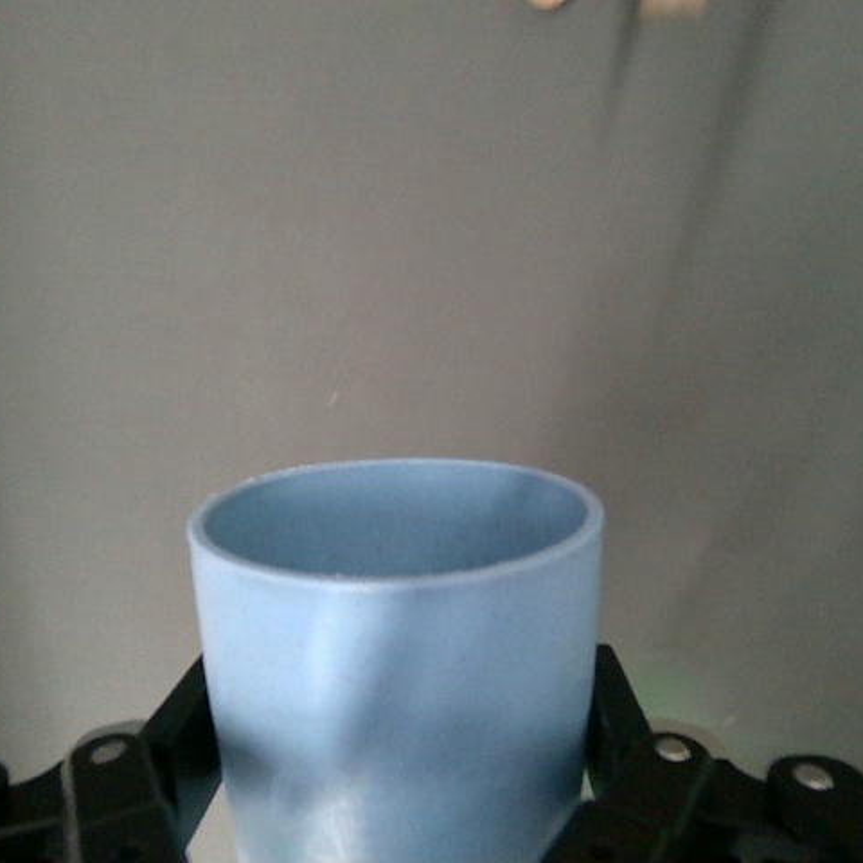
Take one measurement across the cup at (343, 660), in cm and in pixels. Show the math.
Physical span ≈ 6.6 cm
Edges: (204, 660), (592, 660)
Apparent span = 592 - 204 = 388 px
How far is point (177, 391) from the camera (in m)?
0.559
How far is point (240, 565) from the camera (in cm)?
10.4
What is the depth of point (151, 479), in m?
0.615
